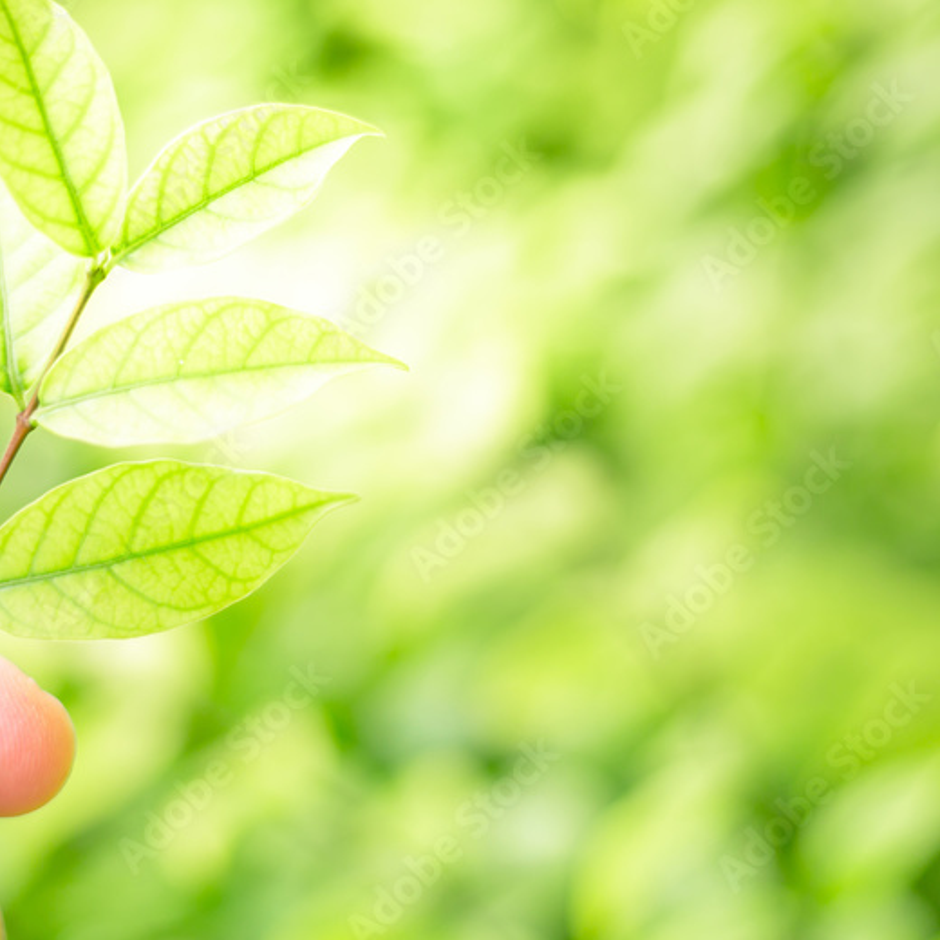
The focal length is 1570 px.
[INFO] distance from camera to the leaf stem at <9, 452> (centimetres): 14.9
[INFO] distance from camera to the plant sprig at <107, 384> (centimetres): 15.1
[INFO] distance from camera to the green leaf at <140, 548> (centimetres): 15.2
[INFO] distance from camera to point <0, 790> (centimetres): 20.1
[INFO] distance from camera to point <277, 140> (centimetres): 14.6
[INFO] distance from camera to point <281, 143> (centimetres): 14.6
